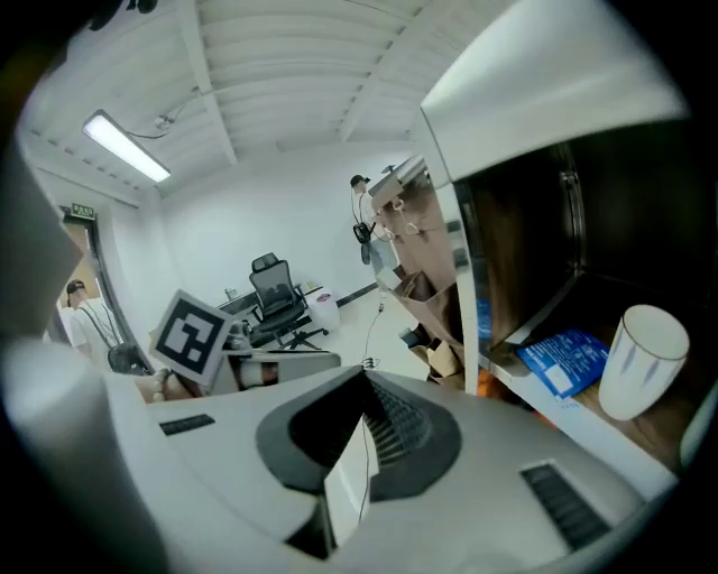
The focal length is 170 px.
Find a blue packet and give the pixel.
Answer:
(567,358)

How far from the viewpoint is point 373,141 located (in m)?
2.547

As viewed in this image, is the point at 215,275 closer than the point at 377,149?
Yes

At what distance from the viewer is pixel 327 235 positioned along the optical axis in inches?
95.80

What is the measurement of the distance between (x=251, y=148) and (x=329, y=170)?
1244mm

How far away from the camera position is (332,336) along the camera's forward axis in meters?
1.896

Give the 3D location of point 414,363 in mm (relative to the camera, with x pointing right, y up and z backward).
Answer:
(396, -575, -1150)

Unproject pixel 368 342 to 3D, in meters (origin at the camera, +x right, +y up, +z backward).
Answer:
(0.076, -0.550, -1.590)

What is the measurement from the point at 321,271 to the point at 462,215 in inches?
95.26

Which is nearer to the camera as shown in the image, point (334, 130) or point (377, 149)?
point (334, 130)

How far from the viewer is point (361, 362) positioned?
1.352 meters

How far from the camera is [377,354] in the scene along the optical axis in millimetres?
1387

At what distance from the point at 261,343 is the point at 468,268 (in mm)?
2504

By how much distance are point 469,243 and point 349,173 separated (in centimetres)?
293.8

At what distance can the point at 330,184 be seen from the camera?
236.6cm

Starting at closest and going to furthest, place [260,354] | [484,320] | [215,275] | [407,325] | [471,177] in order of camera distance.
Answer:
[471,177] < [260,354] < [484,320] < [407,325] < [215,275]

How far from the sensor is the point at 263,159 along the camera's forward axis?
194.6 cm

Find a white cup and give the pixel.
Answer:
(642, 362)

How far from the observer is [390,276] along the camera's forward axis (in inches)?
13.74
